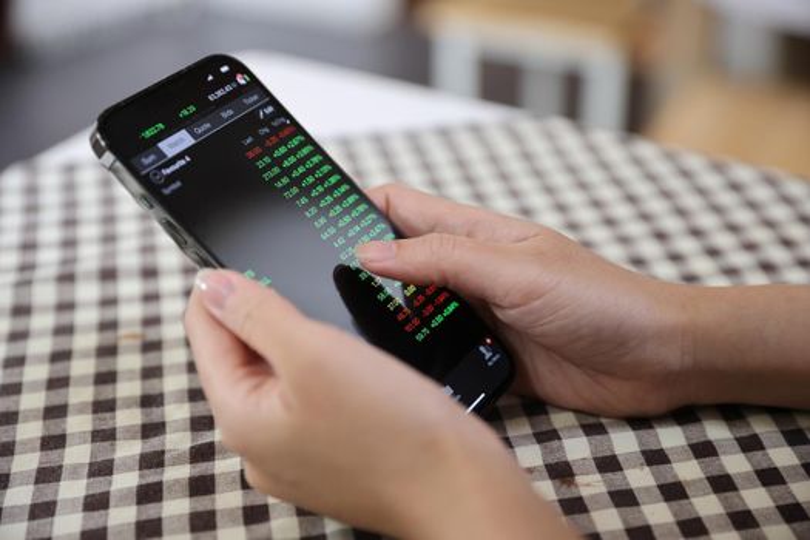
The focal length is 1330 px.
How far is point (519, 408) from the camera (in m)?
0.412
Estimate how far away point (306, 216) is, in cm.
40.3
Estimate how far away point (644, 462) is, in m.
0.391
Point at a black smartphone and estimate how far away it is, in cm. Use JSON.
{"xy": [286, 218], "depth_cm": 39.9}
